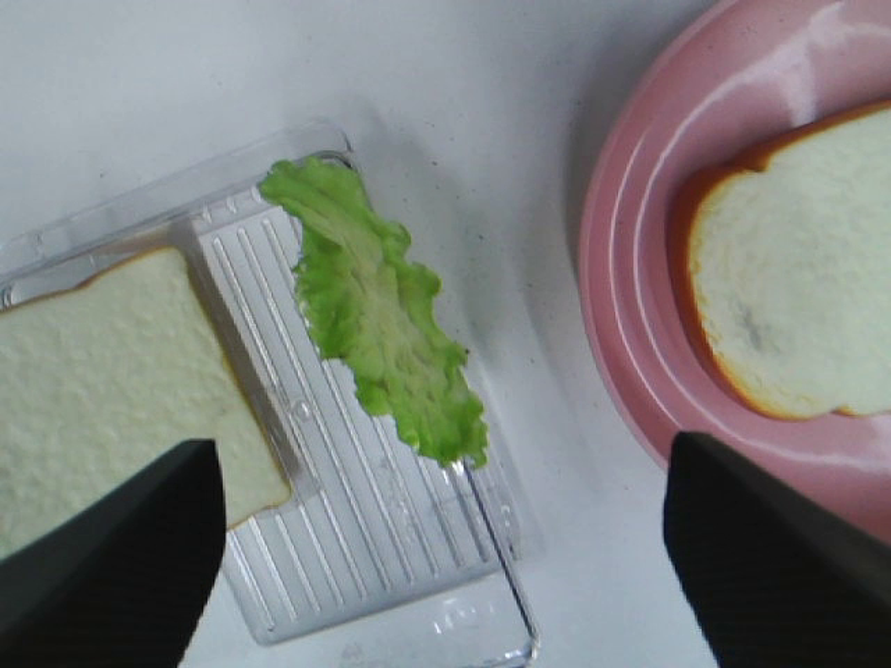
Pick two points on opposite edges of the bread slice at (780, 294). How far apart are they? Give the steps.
Actual span: about 9.9 cm
Edges: (780, 137), (780, 416)
Span in pixels = 416 - 137 = 279 px
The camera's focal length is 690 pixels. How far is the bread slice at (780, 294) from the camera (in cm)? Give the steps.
Depth = focal length * actual span / span in pixels = 690 * 9.9 / 279 = 24.5 cm
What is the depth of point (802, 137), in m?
0.236
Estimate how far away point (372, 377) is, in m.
0.258
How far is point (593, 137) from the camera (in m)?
0.260
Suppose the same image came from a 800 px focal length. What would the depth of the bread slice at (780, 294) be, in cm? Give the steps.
Depth = focal length * actual span / span in pixels = 800 * 9.9 / 279 = 28.4 cm
